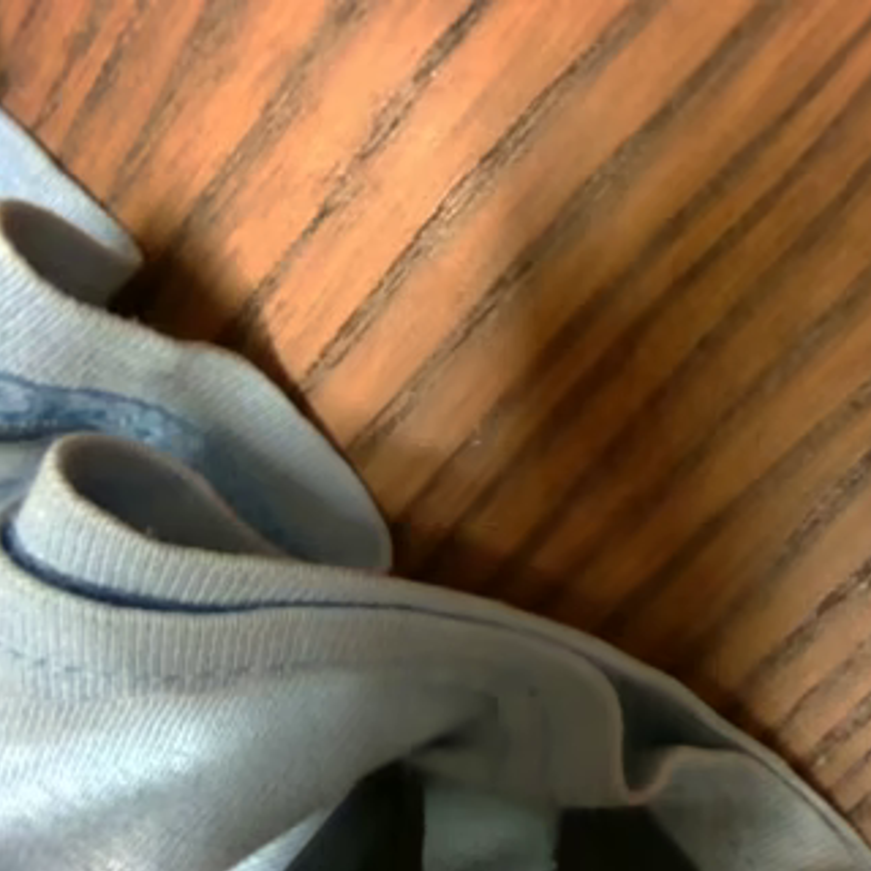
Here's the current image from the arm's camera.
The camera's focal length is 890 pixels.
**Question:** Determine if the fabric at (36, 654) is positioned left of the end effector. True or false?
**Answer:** true

